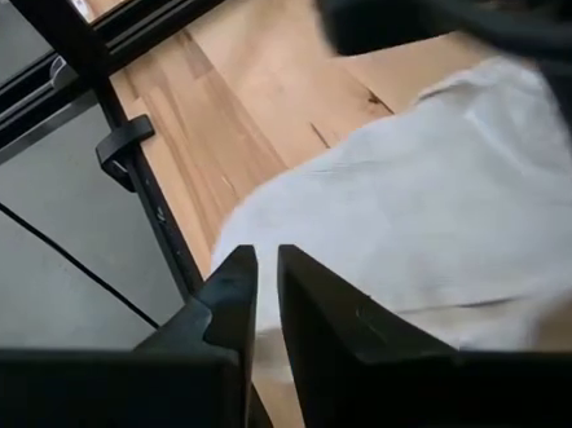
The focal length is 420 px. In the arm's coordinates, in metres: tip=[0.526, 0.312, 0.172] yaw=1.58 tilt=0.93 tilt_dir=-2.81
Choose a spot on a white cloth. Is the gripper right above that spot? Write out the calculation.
White cloth: at (434, 210)
Going straight down, the gripper lands at: (360, 353)
Gap right in the picture ≈ 0.058 m
Gap up in the picture ≈ 0.079 m
Picture right, in the arm's axes = (cos(yaw), sin(yaw)) = (cos(1.58), sin(1.58)) = (-0.009, 1.000)
Picture up, in the arm's axes = (-sin(yaw), cos(yaw)) = (-1.000, -0.009)
Move = gap right × picture right + gap up × picture up = 0.058 × (-0.009, 1.000) + 0.079 × (-1.000, -0.009) = (-0.080, 0.057) m
Target = tip + move = (0.526, 0.312) + (-0.080, 0.057) = (0.446, 0.369) m
Distance to move = √((-0.080)² + 0.057²) = 0.098 m
Lined up (within 0.02 m)? 0.098 ≥ 0.02, so no
